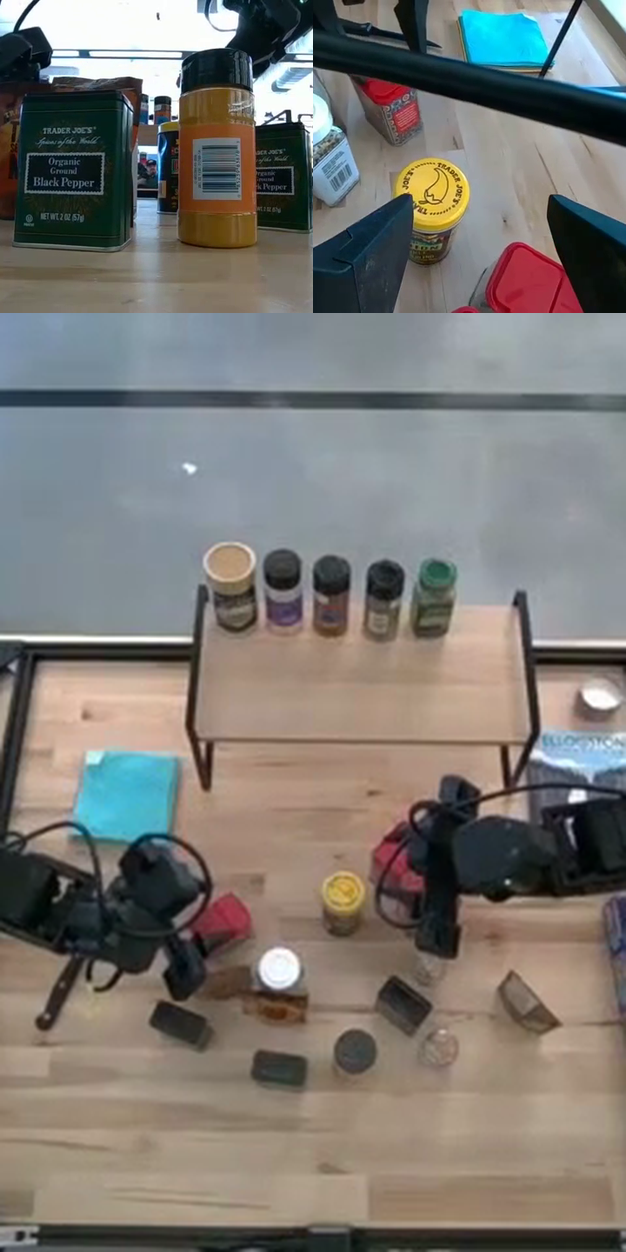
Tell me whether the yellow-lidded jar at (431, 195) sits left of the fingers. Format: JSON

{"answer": true}

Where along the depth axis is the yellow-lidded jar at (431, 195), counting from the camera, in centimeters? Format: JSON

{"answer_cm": 17.3}

